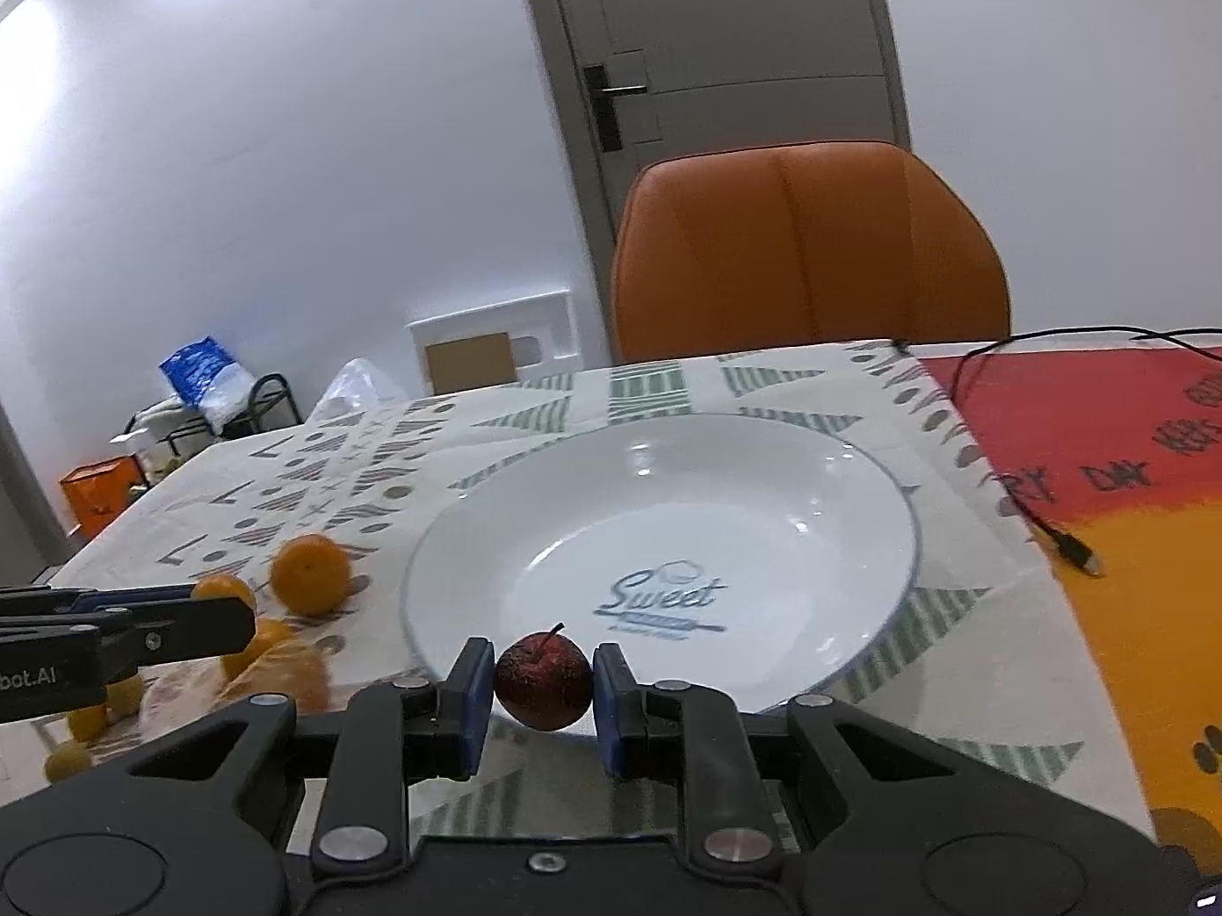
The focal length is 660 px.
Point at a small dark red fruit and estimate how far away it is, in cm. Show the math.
Location: (543, 681)
Endpoints: (505, 709), (585, 656)
Apparent size = sqrt((585 - 505)^2 + (709 - 656)^2) = 96 px
Real size ≈ 1.9 cm
Depth = focal length * real size / apparent size = 660 * 1.9 / 96 = 13.1 cm
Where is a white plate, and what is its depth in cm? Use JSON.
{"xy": [835, 497], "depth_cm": 26.4}
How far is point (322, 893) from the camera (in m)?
0.049
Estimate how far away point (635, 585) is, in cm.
28.0
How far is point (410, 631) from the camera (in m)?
0.232
